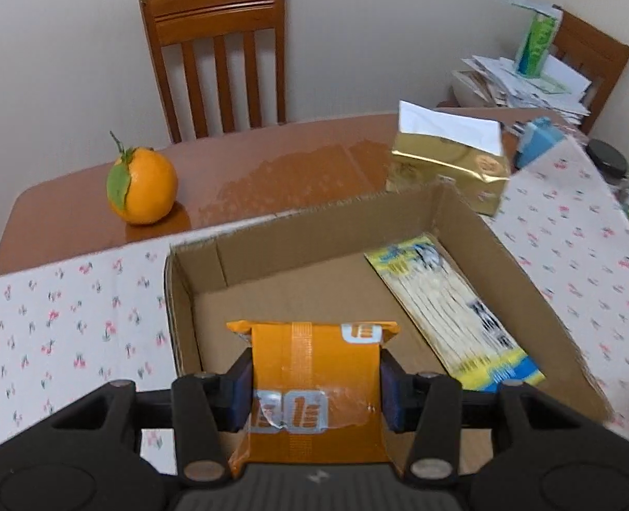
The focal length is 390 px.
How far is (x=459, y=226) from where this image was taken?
322 millimetres

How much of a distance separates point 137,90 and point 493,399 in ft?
3.80

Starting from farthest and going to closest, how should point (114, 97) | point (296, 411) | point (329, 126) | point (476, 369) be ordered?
point (114, 97) > point (329, 126) > point (476, 369) > point (296, 411)

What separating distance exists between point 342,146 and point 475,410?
0.44 m

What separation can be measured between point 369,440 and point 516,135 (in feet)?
1.85

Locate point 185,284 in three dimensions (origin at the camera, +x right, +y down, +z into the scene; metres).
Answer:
(-0.103, 0.023, 0.297)

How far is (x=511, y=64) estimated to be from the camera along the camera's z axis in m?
1.02

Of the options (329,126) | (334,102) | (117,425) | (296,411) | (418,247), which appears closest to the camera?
(117,425)

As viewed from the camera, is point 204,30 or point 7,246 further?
point 204,30

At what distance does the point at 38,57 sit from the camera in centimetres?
76.3

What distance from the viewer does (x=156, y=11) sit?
2.514 ft

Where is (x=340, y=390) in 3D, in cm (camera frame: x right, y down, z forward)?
(0.9, 4.7, 12.9)

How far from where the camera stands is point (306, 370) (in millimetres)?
132

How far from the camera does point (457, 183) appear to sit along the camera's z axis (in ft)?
1.26

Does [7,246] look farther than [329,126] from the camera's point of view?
No

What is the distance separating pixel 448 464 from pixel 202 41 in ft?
3.52

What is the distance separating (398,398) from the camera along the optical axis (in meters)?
0.10

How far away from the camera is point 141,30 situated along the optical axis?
32.95 inches

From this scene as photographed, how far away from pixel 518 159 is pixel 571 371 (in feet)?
1.10

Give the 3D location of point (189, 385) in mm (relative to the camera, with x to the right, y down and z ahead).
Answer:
(-33, 34, 93)

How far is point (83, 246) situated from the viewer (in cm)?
36.9

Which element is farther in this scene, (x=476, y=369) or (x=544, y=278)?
(x=544, y=278)

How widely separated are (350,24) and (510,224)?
0.89 m
